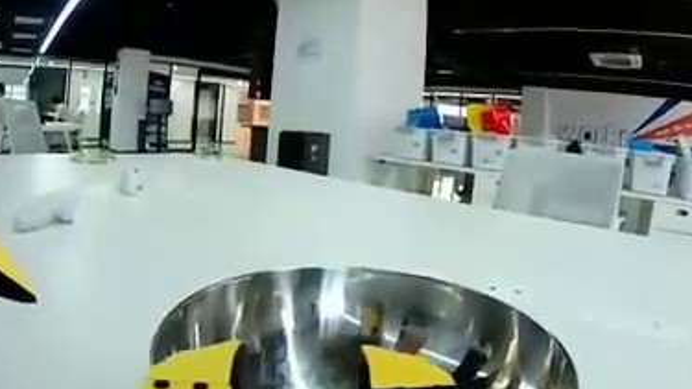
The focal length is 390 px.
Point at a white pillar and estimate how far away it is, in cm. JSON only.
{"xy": [349, 43], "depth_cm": 291.2}
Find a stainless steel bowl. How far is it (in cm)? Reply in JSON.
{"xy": [301, 323], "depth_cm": 22.4}
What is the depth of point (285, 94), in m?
3.43
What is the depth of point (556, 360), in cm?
14.1
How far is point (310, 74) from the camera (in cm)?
319.6
